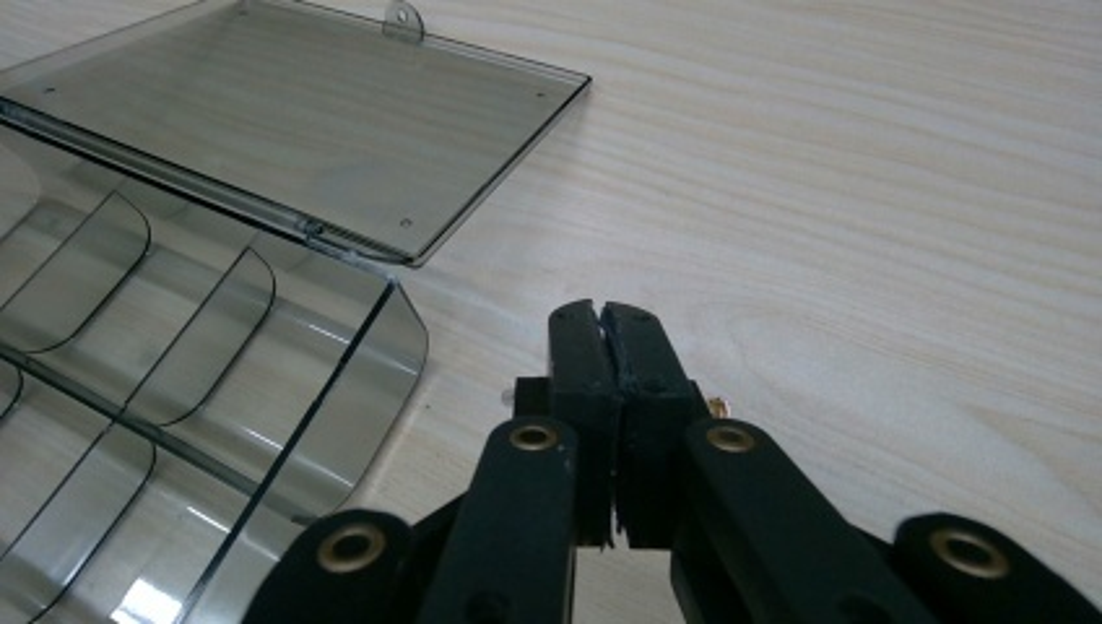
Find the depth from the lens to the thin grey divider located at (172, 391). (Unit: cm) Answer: About 17.9 cm.
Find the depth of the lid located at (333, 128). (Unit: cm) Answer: About 22.7 cm.
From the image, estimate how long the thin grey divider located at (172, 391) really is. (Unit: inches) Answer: Roughly 2.4 in at its longest.
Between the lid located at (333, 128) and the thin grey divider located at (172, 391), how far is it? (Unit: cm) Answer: They're about 11.5 cm apart.
